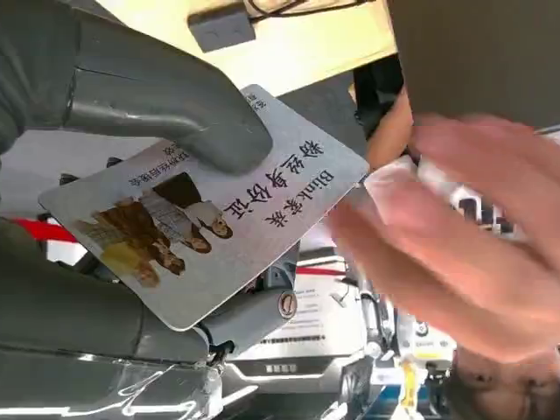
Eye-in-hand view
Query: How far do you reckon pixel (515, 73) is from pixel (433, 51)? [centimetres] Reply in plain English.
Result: 5.5 cm or so.
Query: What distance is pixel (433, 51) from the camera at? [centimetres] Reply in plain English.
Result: The camera is 26.8 cm from pixel (433, 51).
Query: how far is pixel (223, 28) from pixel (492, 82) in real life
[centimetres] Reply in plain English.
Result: About 31.3 cm apart.
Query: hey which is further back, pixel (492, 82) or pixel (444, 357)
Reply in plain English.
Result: I think pixel (444, 357).
